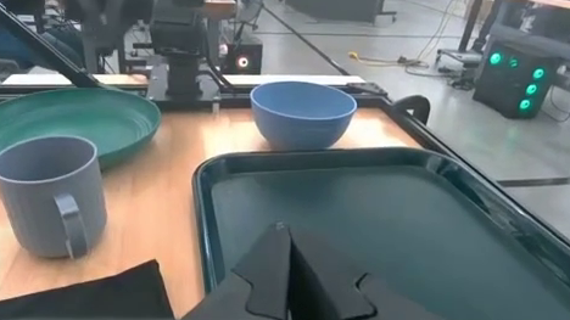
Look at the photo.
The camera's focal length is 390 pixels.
[request] in the photo, does the mug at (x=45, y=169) have to go down or up to get to the tray at (x=429, y=228)?
[A] down
[B] up
[reply] A
[request] To get the tray at (x=429, y=228) over to the mug, would it have to go right or left in the image?
[A] right
[B] left
[reply] B
